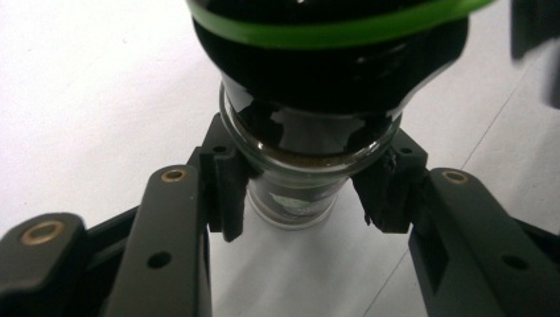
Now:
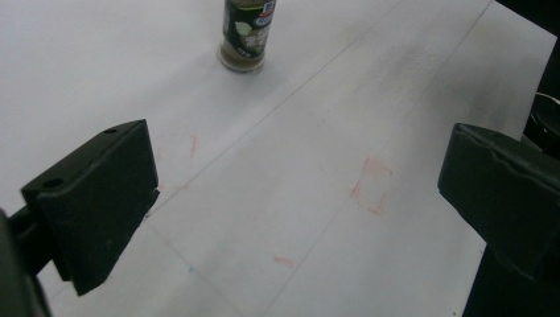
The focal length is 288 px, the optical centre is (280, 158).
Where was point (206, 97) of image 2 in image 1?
[231, 297]
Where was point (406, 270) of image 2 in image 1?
out of view
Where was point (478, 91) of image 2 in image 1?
out of view
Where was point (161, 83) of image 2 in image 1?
hidden
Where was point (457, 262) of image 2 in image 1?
out of view
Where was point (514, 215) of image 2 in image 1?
on the gripper
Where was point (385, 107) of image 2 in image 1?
out of view
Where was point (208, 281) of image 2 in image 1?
out of view
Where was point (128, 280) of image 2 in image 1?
out of view
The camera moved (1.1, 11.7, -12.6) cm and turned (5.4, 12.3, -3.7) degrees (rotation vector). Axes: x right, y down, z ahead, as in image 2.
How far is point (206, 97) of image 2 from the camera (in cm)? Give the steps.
In image 1: (231, 297)
Lens distortion: small
With the camera's turn undone = (231, 297) rotated by (-5.4, -12.3, 3.7) degrees = (148, 337)
Shift in y = 337 - 97 = 240 px
Pixels from centre = 337 - 158 = 179 px
Depth = (focal length · move down - pixels from centre · move ahead) / shift = (288 · 11.7 - 179 · (-12.6)) / 240 = (3369.6 - (-2255.4)) / 240 = 5625 / 240 = 23.4 cm
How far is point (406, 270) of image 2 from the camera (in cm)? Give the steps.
In image 1: out of view, so can't triangulate
Estimated depth ≈ 20.2 cm
